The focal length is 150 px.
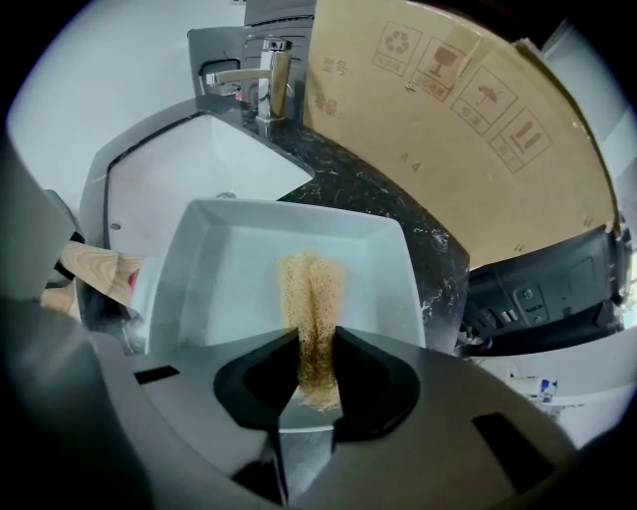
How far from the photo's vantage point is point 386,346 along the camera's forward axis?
6.6cm

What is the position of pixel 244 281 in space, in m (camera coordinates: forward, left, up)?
(0.123, 0.067, -0.025)

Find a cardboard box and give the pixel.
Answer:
(448, 130)

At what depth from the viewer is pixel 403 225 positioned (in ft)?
0.656

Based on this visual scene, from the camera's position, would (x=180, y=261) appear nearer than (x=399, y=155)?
Yes

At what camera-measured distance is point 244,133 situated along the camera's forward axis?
24.3 centimetres

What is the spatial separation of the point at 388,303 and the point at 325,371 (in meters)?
0.079

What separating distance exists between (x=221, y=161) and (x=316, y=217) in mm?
408

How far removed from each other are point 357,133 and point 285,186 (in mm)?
162

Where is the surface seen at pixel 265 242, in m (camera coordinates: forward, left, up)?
(0.140, 0.054, 0.011)

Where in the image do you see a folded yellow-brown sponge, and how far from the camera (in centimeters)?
[311, 294], 9.7 centimeters

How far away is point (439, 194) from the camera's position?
7.74 inches

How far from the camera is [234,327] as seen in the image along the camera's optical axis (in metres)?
0.105

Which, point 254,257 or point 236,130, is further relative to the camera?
point 236,130

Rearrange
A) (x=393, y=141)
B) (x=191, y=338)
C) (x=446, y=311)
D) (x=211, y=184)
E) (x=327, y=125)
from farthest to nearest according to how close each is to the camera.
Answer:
(x=211, y=184) > (x=327, y=125) > (x=393, y=141) > (x=446, y=311) > (x=191, y=338)

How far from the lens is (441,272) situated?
7.12 inches

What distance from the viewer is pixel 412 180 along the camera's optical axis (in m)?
0.216

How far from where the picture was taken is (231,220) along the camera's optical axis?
0.131 m

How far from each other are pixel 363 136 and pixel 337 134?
60 mm
